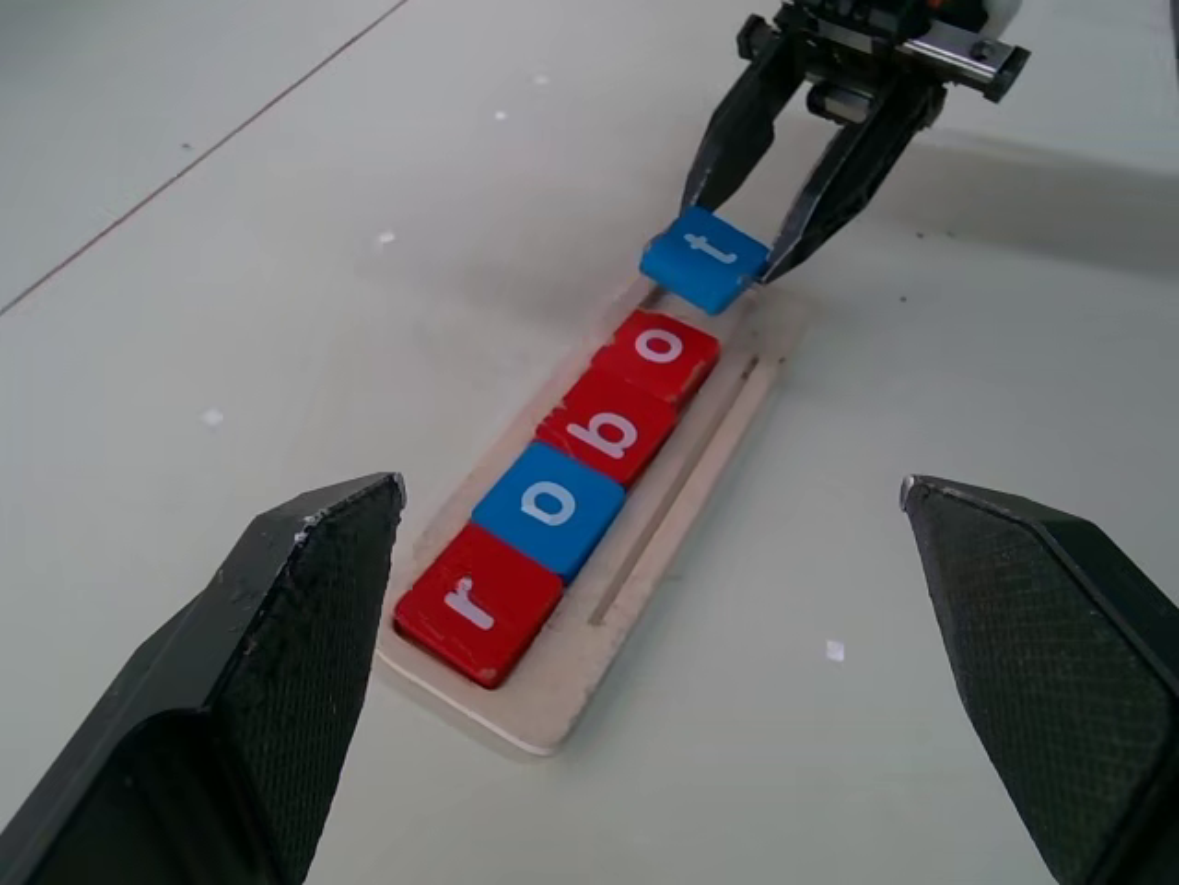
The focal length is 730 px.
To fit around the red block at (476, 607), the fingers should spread 3.3 centimeters.
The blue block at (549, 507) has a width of 3.2 centimeters.
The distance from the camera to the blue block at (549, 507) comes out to 19.9 centimeters.
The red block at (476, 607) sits 18.3 centimeters from the camera.
